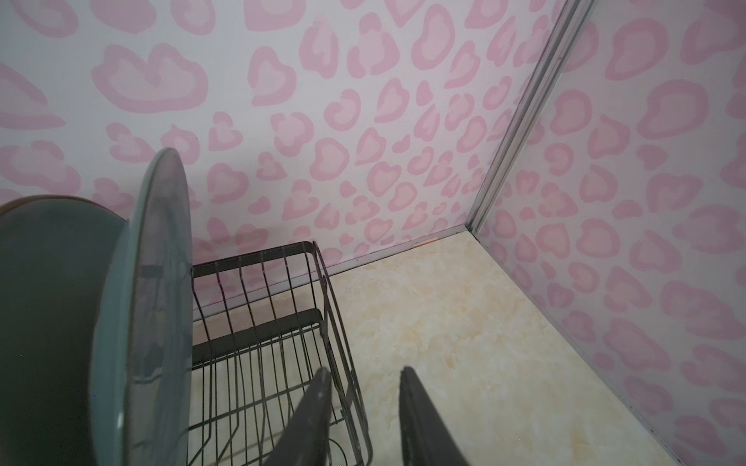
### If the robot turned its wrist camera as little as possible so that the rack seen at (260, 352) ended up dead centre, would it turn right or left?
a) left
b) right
a

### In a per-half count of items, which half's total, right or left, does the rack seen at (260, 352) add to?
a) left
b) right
a

